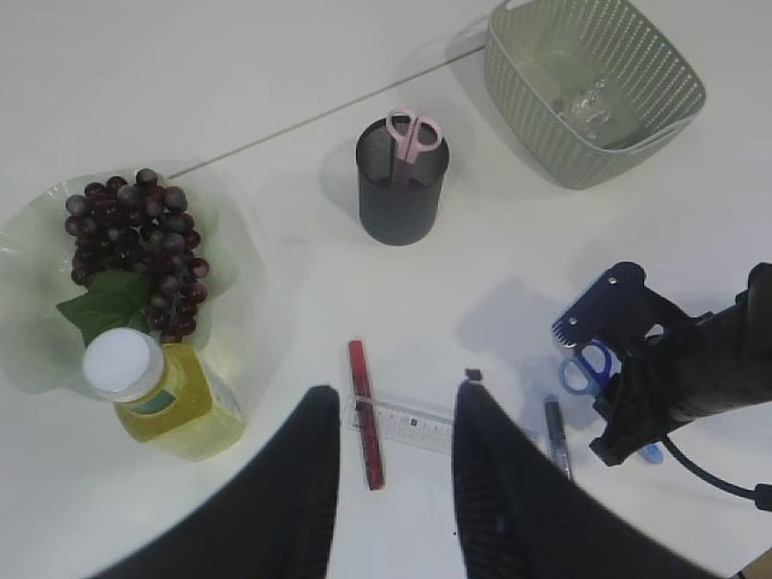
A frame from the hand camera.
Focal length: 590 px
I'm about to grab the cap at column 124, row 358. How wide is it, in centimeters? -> 4.3 centimeters
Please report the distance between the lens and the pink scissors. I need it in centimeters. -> 54.5 centimeters
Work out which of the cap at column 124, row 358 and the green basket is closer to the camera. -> the cap
